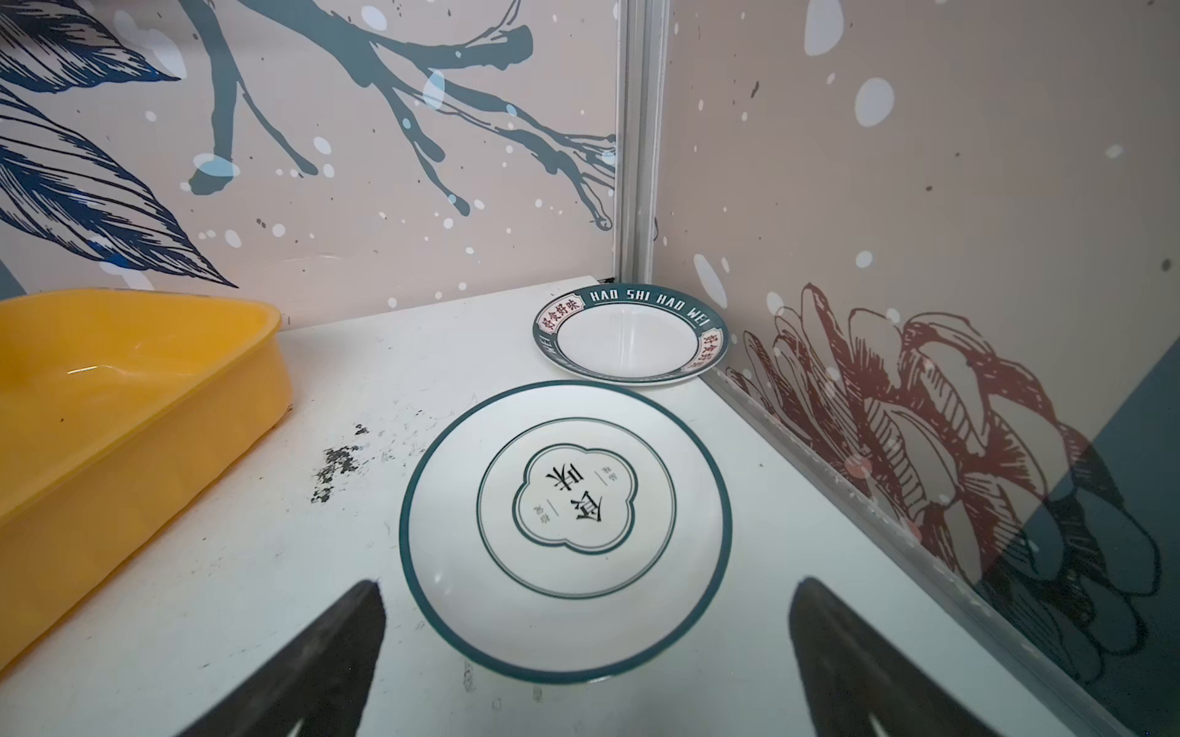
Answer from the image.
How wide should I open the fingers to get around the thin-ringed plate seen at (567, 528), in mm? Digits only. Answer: 187
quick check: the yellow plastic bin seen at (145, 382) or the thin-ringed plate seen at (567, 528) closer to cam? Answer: thin-ringed plate
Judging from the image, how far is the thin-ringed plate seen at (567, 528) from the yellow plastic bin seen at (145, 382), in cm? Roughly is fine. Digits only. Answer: 37
